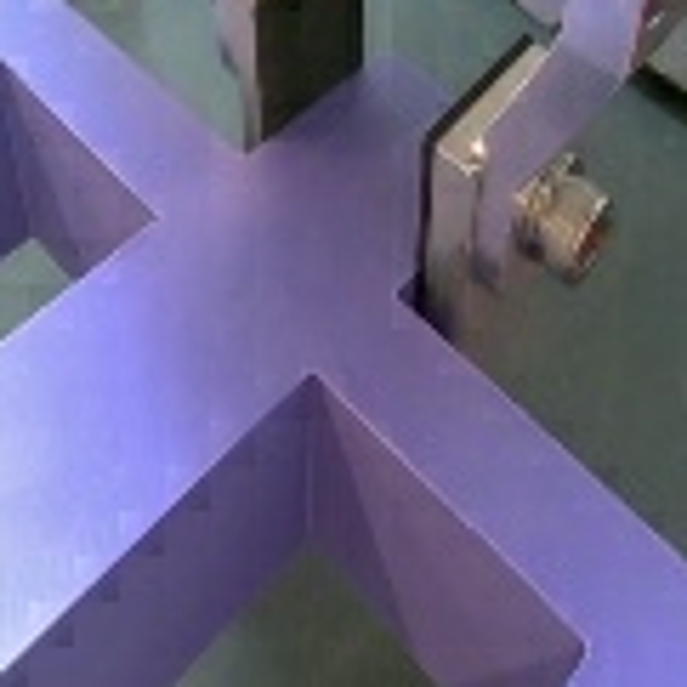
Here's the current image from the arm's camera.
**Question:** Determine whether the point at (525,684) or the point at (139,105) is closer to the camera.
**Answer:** the point at (525,684)

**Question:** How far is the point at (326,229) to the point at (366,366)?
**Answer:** 0.8 in

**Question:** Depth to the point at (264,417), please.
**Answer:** 4.6 in

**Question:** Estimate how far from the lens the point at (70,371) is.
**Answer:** 4.6 in

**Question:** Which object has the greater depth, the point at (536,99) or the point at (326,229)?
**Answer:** the point at (326,229)

